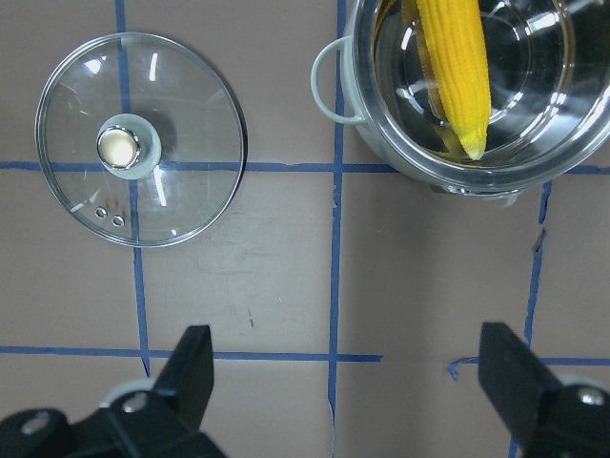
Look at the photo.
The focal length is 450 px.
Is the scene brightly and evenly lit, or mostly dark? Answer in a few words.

Brightly and evenly lit

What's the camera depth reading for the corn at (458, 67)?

roughly 39.8 cm

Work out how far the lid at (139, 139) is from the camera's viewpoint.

roughly 46.2 cm

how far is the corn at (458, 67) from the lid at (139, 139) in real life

roughly 32.1 cm

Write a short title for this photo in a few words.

Toy corn in a pot

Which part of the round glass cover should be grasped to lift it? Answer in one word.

Knob

